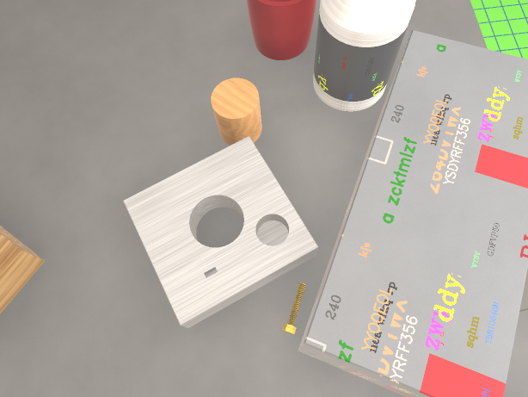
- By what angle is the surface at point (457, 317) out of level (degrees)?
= 0
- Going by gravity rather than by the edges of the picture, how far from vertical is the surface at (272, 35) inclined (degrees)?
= 2
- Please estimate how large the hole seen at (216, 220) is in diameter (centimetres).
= 4
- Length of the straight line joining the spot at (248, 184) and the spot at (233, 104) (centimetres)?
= 6
